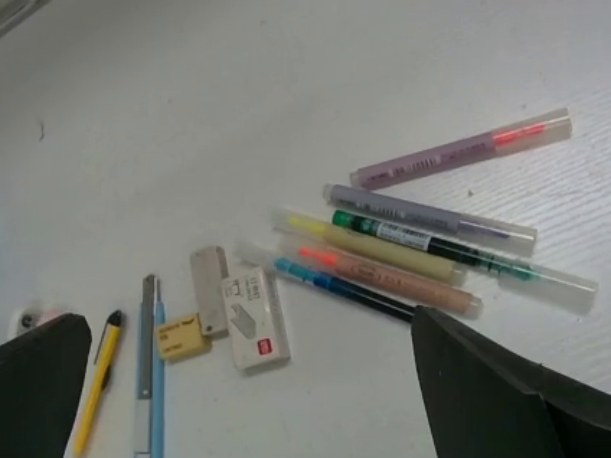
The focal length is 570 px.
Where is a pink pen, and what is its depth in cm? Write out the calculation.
Position in the image: (543, 130)
Edges: (355, 185), (571, 121)
Apparent size = √((571 − 355)² + (185 − 121)²) = 225 px
Physical size ≈ 11.7 cm
Depth = focal length × physical size / apparent size = 570 × 11.7 / 225 = 29.6 cm
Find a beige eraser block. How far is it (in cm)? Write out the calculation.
Position in the image: (182, 340)
Edges: (176, 321), (188, 356)
Apparent size = √((188 − 176)² + (356 − 321)²) = 37 px
Physical size ≈ 2.3 cm
Depth = focal length × physical size / apparent size = 570 × 2.3 / 37 = 35.4 cm
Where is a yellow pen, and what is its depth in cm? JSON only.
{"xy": [111, 331], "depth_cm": 37.8}
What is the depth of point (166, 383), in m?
0.366
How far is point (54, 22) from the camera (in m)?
0.489
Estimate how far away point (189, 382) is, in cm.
35.9
